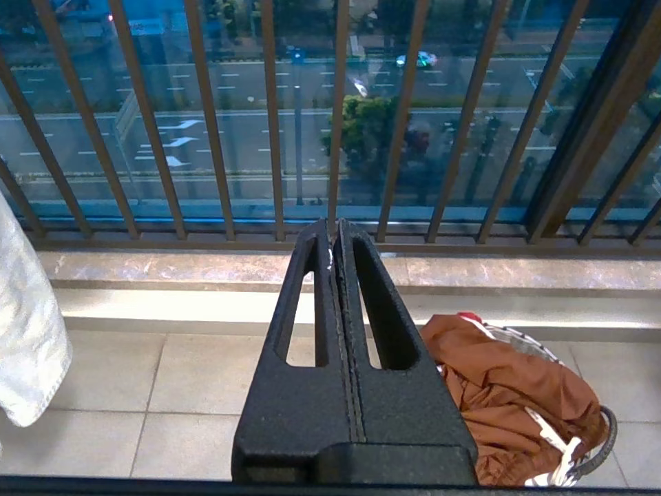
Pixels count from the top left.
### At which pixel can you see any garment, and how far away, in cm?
column 504, row 393, 82.0 centimeters

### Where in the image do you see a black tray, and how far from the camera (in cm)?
black tray not found

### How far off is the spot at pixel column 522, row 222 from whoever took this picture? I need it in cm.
123.2 centimeters

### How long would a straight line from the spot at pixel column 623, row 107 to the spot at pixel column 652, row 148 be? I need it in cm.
12.3 centimeters

